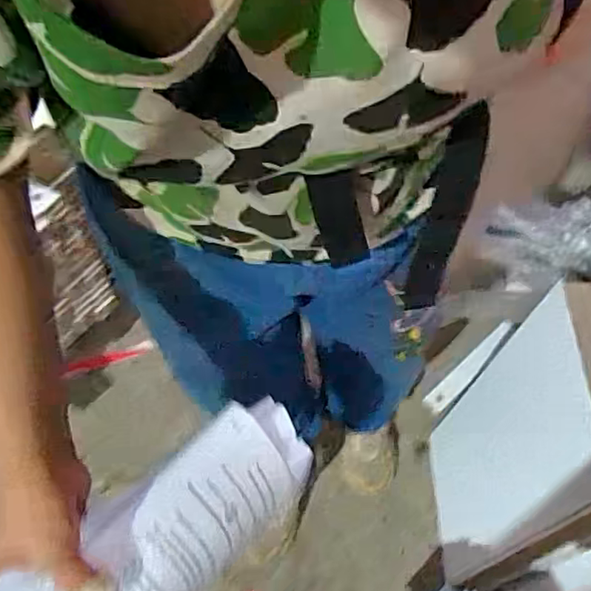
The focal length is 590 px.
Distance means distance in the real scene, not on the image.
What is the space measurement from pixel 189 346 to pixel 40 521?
265 millimetres

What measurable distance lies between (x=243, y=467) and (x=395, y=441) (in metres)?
0.71

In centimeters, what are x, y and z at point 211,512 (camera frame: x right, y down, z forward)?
(-6.8, 18.4, 48.2)

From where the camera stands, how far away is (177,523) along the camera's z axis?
45.9 centimetres

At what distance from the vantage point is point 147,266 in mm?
609

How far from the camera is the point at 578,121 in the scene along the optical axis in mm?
1672

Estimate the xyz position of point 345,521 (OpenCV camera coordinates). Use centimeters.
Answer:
(9.9, 44.7, 109.0)

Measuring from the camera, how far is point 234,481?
0.50m

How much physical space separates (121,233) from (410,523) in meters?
0.78

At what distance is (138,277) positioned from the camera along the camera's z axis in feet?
2.00

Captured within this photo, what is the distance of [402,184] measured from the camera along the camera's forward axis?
466 millimetres

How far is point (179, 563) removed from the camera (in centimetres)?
45.6

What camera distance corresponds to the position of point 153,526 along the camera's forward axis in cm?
44.5

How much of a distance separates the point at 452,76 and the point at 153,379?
1.08 metres

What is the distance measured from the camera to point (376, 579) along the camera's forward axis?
1010mm

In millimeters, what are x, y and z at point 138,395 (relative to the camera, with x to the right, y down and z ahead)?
(-297, 209, 1192)
